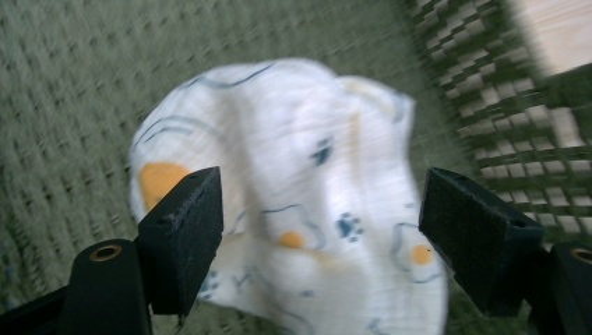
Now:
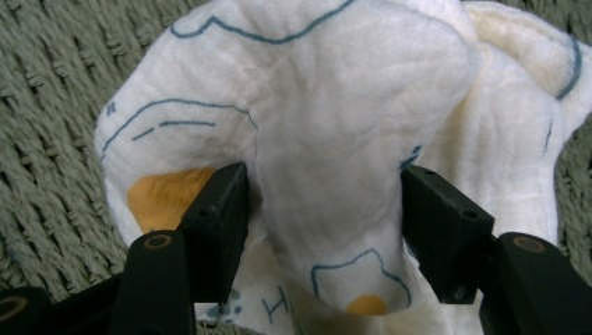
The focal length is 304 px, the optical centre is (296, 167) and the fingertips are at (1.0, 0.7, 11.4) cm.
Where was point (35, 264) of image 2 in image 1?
[57, 267]
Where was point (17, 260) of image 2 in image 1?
[42, 267]
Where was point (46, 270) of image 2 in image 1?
[64, 272]
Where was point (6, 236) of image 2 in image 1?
[39, 244]
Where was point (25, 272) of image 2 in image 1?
[47, 277]
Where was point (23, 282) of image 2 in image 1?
[43, 285]
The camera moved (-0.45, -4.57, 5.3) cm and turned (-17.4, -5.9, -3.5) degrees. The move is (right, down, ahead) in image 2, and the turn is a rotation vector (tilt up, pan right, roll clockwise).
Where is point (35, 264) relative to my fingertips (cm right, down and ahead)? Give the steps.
In image 1: (57, 267)
Lens distortion: small
Without the rotation = (57, 267) rotated by (17.4, 5.9, 3.5) degrees = (110, 156)
Disparity in y = 156 − 264 = -108 px
Pixels from centre = 156 − 167 = -11 px
Depth = (focal length × move down − pixels from centre × move ahead) ÷ disparity = (304 × (-4.57) − (-11) × 5.3) ÷ (-108) = (-1389.28 − (-58.3)) ÷ (-108) = -1330.98 ÷ (-108) = 12.3 cm
Right of the camera ≈ -10.7 cm
Down from the camera ≈ 4.0 cm
From the fingertips = (right, down, depth) − fingertips = (-10.7, 4.0, 12.3) − (1.0, 0.7, 11.4) = (-11.7, 3.3, 0.9) cm
Between the fingers? no
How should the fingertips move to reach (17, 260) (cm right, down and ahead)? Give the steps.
In image 1: (42, 267)
Lens distortion: small
Without the rotation = (42, 267) rotated by (17.4, 5.9, 3.5) degrees = (98, 155)
Disparity in y = 155 − 260 = -105 px
Pixels from centre = 155 − 167 = -12 px
Depth = (focal length × move down − pixels from centre × move ahead) ÷ disparity = (304 × (-4.57) − (-12) × 5.3) ÷ (-105) = (-1389.28 − (-63.6)) ÷ (-105) = -1325.68 ÷ (-105) = 12.6 cm
Right of the camera = (x − centre x) × depth ÷ focal length = (17 − 296) × 12.6 ÷ 304 = -11.6 cm
Down from the camera = (y − centre y) × depth ÷ focal length = (260 − 167) × 12.6 ÷ 304 = 3.9 cm
From the fingertips = (right, down, depth) − fingertips = (-11.6, 3.9, 12.6) − (1.0, 0.7, 11.4) = (-12.6, 3.2, 1.2) cm
Between the fingers? no
